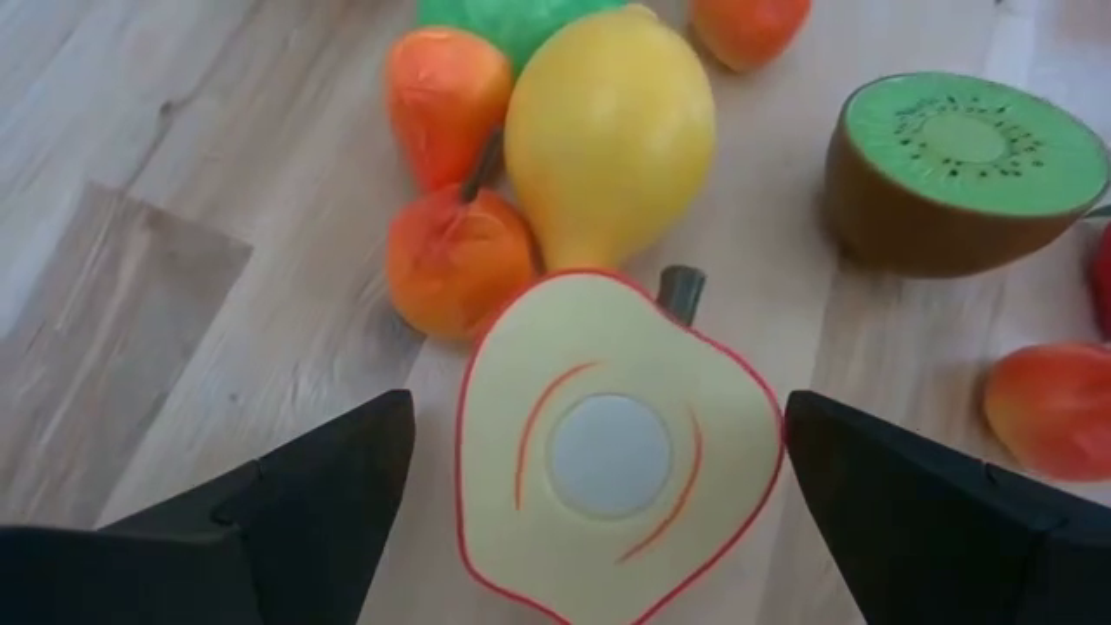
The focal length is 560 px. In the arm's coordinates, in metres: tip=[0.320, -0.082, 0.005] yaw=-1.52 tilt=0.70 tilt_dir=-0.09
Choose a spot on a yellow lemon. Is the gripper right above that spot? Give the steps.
Yellow lemon: pixel (608, 131)
Where the gripper would land: (611, 415)
Error right in the image ≈ -0.005 m
Error up in the image ≈ 0.045 m
Image right, in the arm's axes = (cos(yaw), sin(yaw)) = (cos(-1.52), sin(-1.52)) = (0.051, -0.999)
Image up, in the arm's axes = (-sin(yaw), cos(yaw)) = (0.999, 0.051)
Move = error right · image right + error up · image up = -0.005 · (0.051, -0.999) + 0.045 · (0.999, 0.051) = (0.045, 0.007) m
Goal = tip + move = (0.320, -0.082) + (0.045, 0.007) = (0.365, -0.075) m
Distance to move = √(0.045² + 0.007²) = 0.046 m
Lined up (within 0.02 m)? 0.046 ≥ 0.02, so no
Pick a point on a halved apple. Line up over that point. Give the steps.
Halved apple: pixel (617, 441)
Where the gripper would land: (611, 415)
Error right in the image ≈ -0.003 m
Error up in the image ≈ -0.008 m
Image right, in the arm's axes = (cos(yaw), sin(yaw)) = (cos(-1.52), sin(-1.52)) = (0.051, -0.999)
Image up, in the arm's axes = (-sin(yaw), cos(yaw)) = (0.999, 0.051)
Move = error right · image right + error up · image up = -0.003 · (0.051, -0.999) + (-0.008) · (0.999, 0.051) = (-0.008, 0.003) m
Goal = tip + move = (0.320, -0.082) + (-0.008, 0.003) = (0.312, -0.079) m
Distance to move = √((-0.008)² + 0.003²) = 0.009 m
Already lined up (within 0.02 m)? 0.009 < 0.02, so yes
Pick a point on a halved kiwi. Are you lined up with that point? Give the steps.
Halved kiwi: pixel (964, 165)
Where the gripper would land: (611, 415)
Error right in the image ≈ 0.070 m
Error up in the image ≈ 0.048 m
Image right, in the arm's axes = (cos(yaw), sin(yaw)) = (cos(-1.52), sin(-1.52)) = (0.051, -0.999)
Image up, in the arm's axes = (-sin(yaw), cos(yaw)) = (0.999, 0.051)
Move = error right · image right + error up · image up = 0.070 · (0.051, -0.999) + 0.048 · (0.999, 0.051) = (0.052, -0.067) m
Goal = tip + move = (0.320, -0.082) + (0.052, -0.067) = (0.372, -0.149) m
Distance to move = √(0.052² + (-0.067)²) = 0.085 m
Lined up (within 0.02 m)? 0.085 ≥ 0.02, so no
